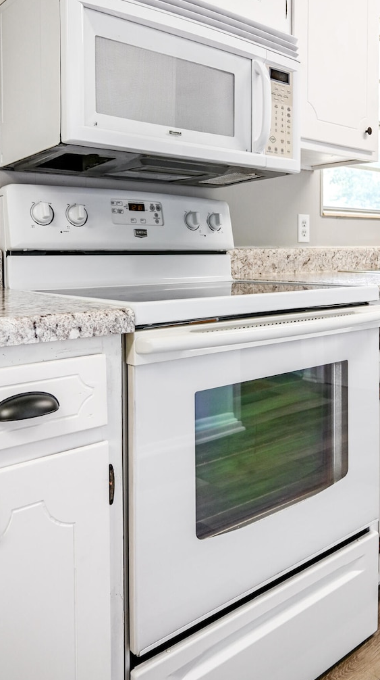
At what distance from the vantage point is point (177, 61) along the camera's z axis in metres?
1.33

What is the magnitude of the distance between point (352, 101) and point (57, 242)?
1219mm

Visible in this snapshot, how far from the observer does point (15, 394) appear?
2.64ft

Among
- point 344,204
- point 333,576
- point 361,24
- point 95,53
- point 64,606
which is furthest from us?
point 344,204

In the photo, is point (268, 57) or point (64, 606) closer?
point (64, 606)

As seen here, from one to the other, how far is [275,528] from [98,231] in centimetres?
85

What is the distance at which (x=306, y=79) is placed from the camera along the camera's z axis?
71.1 inches

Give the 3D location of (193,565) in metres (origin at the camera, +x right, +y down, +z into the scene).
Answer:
(0.01, 0.41, 1.06)

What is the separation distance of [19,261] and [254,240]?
95cm

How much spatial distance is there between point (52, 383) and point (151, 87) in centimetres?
79

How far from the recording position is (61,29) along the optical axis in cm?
113

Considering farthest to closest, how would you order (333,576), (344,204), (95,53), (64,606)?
(344,204)
(333,576)
(95,53)
(64,606)

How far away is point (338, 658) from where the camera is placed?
1423mm

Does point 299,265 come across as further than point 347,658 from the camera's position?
Yes

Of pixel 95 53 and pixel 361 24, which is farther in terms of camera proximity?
pixel 361 24

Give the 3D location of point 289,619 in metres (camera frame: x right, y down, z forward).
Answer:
(0.22, 0.61, 1.26)

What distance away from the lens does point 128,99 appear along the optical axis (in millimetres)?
1249

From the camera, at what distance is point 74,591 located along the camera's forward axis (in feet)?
2.96

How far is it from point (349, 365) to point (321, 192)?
117 cm

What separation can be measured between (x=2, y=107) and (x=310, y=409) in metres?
1.05

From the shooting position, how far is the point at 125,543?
988 mm

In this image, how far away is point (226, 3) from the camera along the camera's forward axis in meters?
1.46

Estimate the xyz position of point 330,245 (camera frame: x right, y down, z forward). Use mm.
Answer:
(602, -407, 2419)
